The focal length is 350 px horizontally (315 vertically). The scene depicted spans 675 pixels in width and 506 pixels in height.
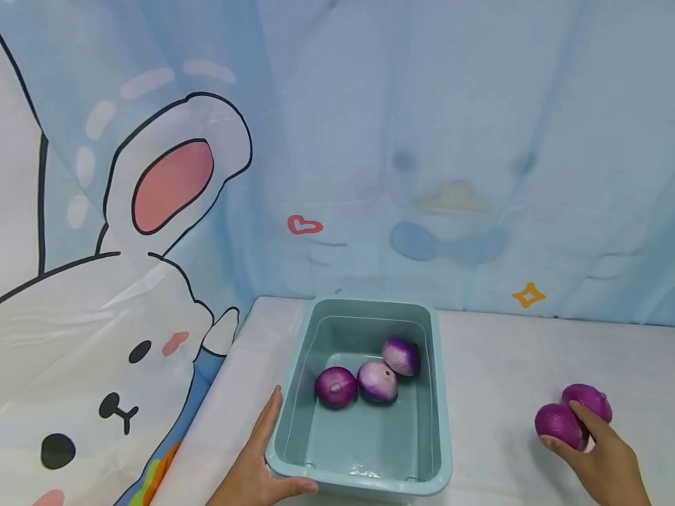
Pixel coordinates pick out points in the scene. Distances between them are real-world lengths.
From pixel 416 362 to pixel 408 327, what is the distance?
7.9cm

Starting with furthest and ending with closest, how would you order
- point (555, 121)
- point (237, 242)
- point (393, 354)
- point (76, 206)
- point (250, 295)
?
point (250, 295), point (237, 242), point (393, 354), point (555, 121), point (76, 206)

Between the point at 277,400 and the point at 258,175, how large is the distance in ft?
1.321

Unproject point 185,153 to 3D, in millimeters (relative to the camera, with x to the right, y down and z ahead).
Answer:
(-229, -167, 521)

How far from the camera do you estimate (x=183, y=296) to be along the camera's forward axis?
1.883ft

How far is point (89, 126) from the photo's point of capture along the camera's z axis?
403 millimetres

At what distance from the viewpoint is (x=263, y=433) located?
433 mm

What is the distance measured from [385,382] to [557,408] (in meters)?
0.262

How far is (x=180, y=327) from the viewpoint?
0.587 m

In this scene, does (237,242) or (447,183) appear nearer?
(447,183)

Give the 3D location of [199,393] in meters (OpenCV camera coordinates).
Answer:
(-0.261, 0.297, 0.657)

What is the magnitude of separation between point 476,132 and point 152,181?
1.510 ft

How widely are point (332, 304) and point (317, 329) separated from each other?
5.8 centimetres

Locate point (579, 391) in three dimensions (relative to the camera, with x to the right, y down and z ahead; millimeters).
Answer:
(415, 264, 588)

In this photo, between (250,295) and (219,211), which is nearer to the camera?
(219,211)

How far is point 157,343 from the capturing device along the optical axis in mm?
542

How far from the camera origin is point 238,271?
2.543 ft

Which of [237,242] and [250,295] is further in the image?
[250,295]

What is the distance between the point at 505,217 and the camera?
0.583 m

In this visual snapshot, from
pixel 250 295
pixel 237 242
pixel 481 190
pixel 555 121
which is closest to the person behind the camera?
pixel 555 121

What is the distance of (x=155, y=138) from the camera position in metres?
0.479

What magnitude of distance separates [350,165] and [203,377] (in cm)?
52.9

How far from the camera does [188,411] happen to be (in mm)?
621
